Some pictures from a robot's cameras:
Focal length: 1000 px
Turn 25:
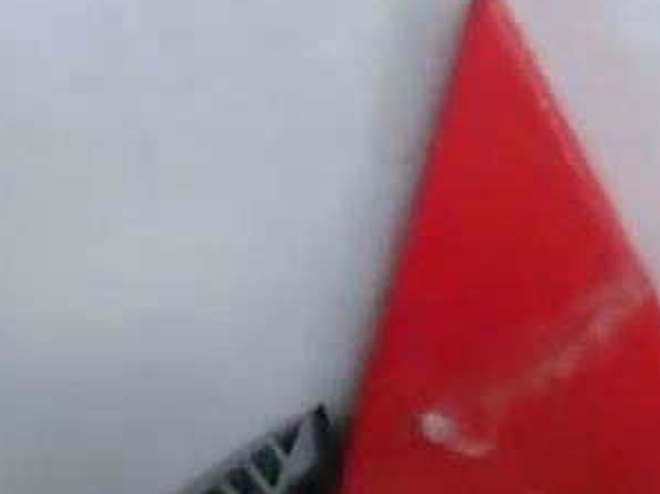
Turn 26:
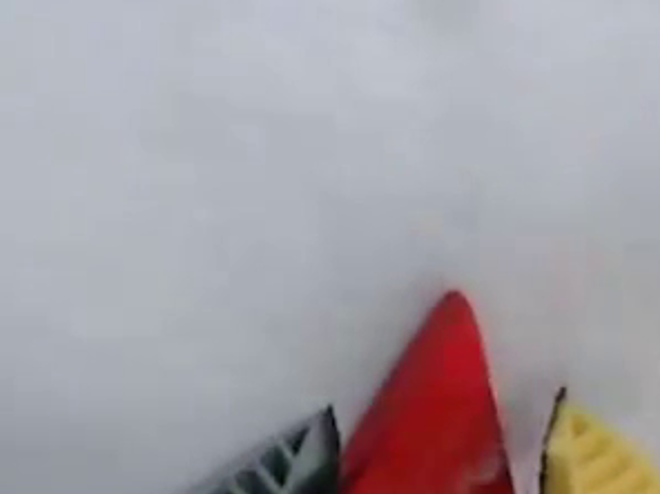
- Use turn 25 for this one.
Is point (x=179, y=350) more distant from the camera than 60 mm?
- yes
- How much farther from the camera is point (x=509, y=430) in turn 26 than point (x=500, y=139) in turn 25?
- 25 mm
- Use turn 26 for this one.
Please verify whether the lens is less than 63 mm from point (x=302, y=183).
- no
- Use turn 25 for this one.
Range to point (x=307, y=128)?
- 112 mm
